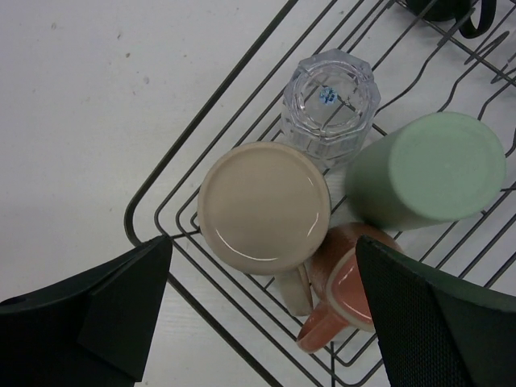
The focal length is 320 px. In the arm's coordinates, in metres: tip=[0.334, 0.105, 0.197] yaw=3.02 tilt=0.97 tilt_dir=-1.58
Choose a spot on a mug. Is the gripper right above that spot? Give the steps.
Mug: pixel (264, 207)
Spot straight below the gripper: (268, 235)
Error right in the picture ≈ -0.003 m
Error up in the picture ≈ 0.015 m
Picture right, in the arm's axes = (cos(yaw), sin(yaw)) = (cos(3.02), sin(3.02)) = (-0.993, 0.121)
Picture up, in the arm's axes = (-sin(yaw), cos(yaw)) = (-0.121, -0.993)
Move = error right × picture right + error up × picture up = -0.003 × (-0.993, 0.121) + 0.015 × (-0.121, -0.993) = (0.001, -0.015) m
Goal = tip + move = (0.334, 0.105) + (0.001, -0.015) = (0.335, 0.090) m
Distance to move = √(0.001² + (-0.015)²) = 0.015 m
Lined up (within 0.02 m)? 0.015 < 0.02, so yes
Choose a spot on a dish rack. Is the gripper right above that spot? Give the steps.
Dish rack: pixel (429, 70)
Spot straight below the gripper: (268, 235)
Error right in the picture ≈ 0.139 m
Error up in the picture ≈ 0.161 m
Picture right, in the arm's axes = (cos(yaw), sin(yaw)) = (cos(3.02), sin(3.02)) = (-0.993, 0.121)
Picture up, in the arm's axes = (-sin(yaw), cos(yaw)) = (-0.121, -0.993)
Move = error right × picture right + error up × picture up = 0.139 × (-0.993, 0.121) + 0.161 × (-0.121, -0.993) = (-0.158, -0.143) m
Goal = tip + move = (0.334, 0.105) + (-0.158, -0.143) = (0.176, -0.038) m
Distance to move = √((-0.158)² + (-0.143)²) = 0.213 m
Lined up (within 0.02 m)? 0.213 ≥ 0.02, so no
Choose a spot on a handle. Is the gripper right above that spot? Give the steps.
Handle: pixel (293, 282)
Spot straight below the gripper: (268, 235)
Error right in the picture ≈ 0.008 m
Error up in the picture ≈ -0.034 m
Picture right, in the arm's axes = (cos(yaw), sin(yaw)) = (cos(3.02), sin(3.02)) = (-0.993, 0.121)
Picture up, in the arm's axes = (-sin(yaw), cos(yaw)) = (-0.121, -0.993)
Move = error right × picture right + error up × picture up = 0.008 × (-0.993, 0.121) + (-0.034) × (-0.121, -0.993) = (-0.004, 0.035) m
Goal = tip + move = (0.334, 0.105) + (-0.004, 0.035) = (0.330, 0.140) m
Distance to move = √((-0.004)² + 0.035²) = 0.035 m
Lined up (within 0.02 m)? 0.035 ≥ 0.02, so no
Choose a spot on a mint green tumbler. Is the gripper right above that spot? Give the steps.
Mint green tumbler: pixel (436, 171)
Spot straight below the gripper: (268, 235)
Error right in the picture ≈ 0.090 m
Error up in the picture ≈ 0.034 m
Picture right, in the arm's axes = (cos(yaw), sin(yaw)) = (cos(3.02), sin(3.02)) = (-0.993, 0.121)
Picture up, in the arm's axes = (-sin(yaw), cos(yaw)) = (-0.121, -0.993)
Move = error right × picture right + error up × picture up = 0.090 × (-0.993, 0.121) + 0.034 × (-0.121, -0.993) = (-0.093, -0.023) m
Goal = tip + move = (0.334, 0.105) + (-0.093, -0.023) = (0.241, 0.082) m
Distance to move = √((-0.093)² + (-0.023)²) = 0.096 m
Lined up (within 0.02 m)? 0.096 ≥ 0.02, so no
